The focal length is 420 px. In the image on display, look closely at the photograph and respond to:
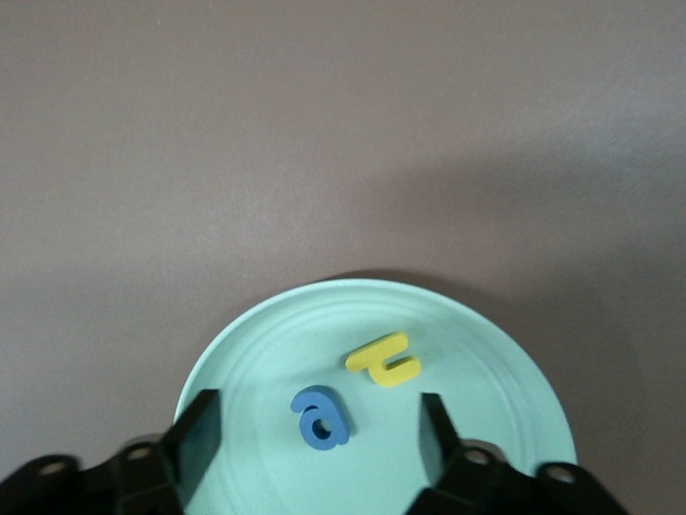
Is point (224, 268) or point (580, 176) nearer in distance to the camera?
point (580, 176)

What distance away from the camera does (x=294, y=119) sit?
21.1 centimetres

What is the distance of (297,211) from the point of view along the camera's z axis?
0.712 feet

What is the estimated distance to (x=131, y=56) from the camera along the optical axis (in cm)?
21.8

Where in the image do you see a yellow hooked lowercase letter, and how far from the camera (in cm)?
(383,356), 20.8 cm

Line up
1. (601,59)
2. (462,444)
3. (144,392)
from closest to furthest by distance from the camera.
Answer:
(462,444) < (601,59) < (144,392)

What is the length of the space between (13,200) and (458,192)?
249 mm

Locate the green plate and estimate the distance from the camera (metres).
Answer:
(482, 387), 0.210 metres

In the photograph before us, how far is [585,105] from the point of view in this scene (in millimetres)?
194

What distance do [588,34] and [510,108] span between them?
46 millimetres

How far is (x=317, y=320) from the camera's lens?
212 millimetres

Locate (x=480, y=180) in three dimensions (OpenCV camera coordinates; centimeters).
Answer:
(6.6, -4.0, 20.4)

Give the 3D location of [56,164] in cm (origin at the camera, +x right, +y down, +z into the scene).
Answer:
(-16.3, -5.5, 23.1)

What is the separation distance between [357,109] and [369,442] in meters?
0.17

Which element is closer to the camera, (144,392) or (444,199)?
(444,199)

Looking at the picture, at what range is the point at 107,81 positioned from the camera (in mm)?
221

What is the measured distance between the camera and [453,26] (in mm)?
197

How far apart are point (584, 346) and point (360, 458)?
0.429ft

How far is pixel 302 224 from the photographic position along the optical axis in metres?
0.22
